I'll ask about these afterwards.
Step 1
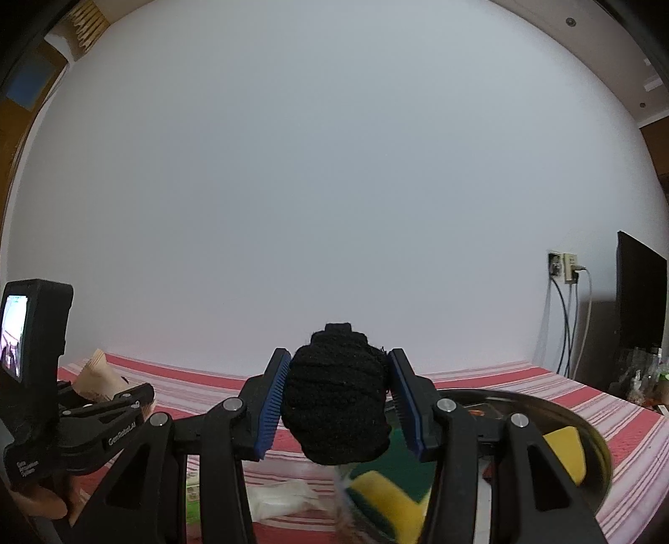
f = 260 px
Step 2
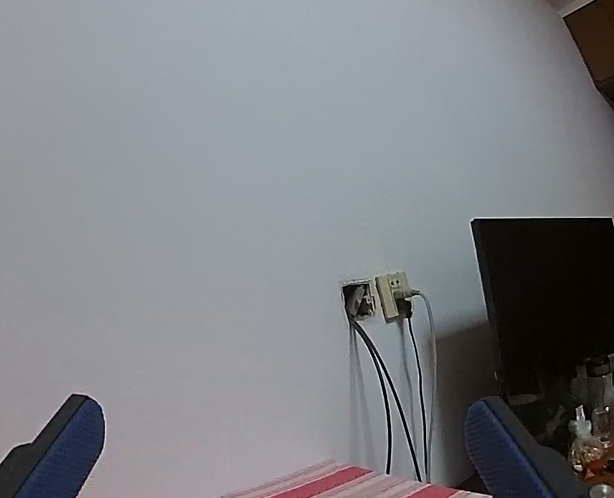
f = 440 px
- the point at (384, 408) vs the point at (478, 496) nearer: The point at (478, 496).
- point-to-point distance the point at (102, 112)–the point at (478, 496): 768 mm.
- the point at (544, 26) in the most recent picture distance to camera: 2027 mm.
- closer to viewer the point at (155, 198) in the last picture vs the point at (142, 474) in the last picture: The point at (142, 474) in the last picture.
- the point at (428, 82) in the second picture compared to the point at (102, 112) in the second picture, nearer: The point at (102, 112) in the second picture.
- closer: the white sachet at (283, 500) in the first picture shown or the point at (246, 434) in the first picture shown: The point at (246, 434) in the first picture shown.
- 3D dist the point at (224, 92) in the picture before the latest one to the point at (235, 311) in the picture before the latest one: 543 mm.
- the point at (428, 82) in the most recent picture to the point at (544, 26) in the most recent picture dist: 1551 mm.
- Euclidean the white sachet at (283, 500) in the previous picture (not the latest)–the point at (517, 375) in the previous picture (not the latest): 550 mm.
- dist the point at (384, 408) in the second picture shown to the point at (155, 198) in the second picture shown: 566 mm.
